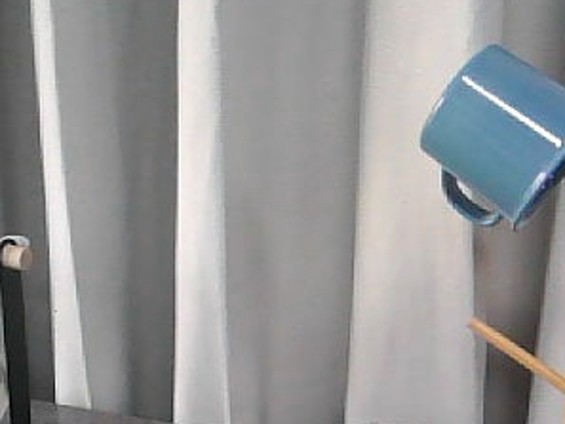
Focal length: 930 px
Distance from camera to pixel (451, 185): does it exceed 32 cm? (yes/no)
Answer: Yes.
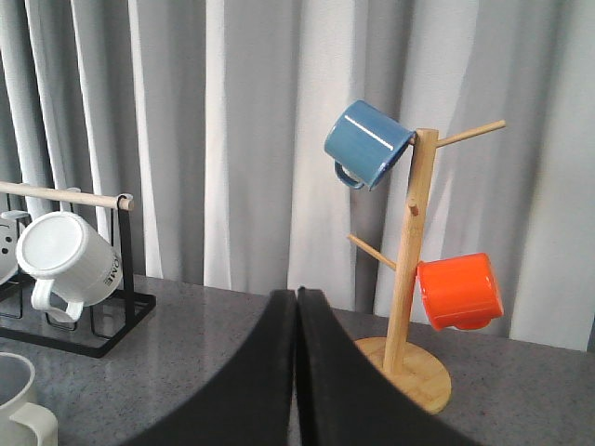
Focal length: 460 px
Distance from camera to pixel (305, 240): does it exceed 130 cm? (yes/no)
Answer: No.
